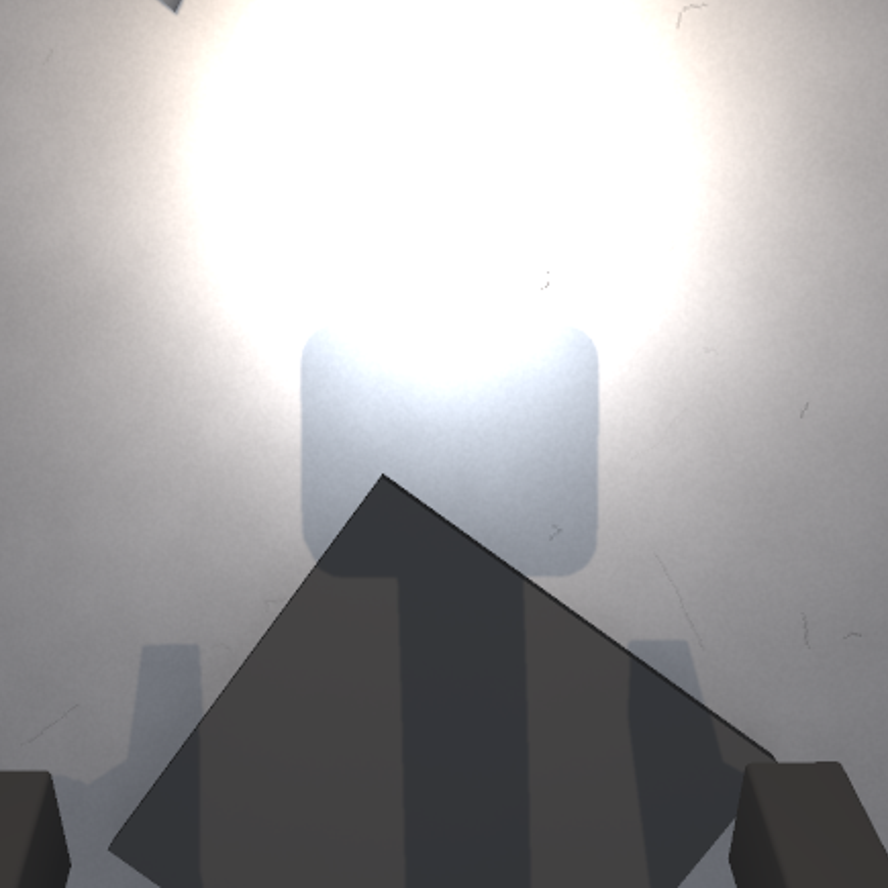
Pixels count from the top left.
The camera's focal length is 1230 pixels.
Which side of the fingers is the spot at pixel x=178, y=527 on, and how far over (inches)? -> 1.4 to the left
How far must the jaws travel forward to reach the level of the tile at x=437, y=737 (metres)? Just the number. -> 0.072
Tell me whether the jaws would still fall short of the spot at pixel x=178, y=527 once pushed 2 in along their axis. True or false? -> True.
